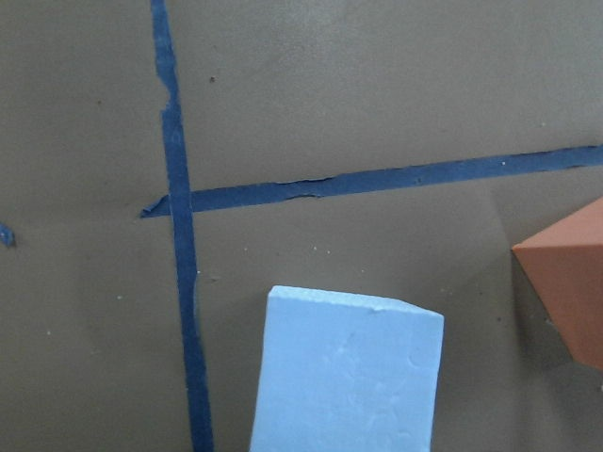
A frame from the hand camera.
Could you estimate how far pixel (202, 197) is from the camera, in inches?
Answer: About 8.0 inches from the camera.
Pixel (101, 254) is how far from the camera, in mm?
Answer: Roughly 201 millimeters.
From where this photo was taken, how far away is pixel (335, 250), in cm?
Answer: Its depth is about 20.3 centimeters.
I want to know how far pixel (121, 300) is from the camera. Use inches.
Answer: Roughly 7.9 inches from the viewpoint.
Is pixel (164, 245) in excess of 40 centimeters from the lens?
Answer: No.
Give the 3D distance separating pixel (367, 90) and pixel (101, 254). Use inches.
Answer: About 5.8 inches apart.
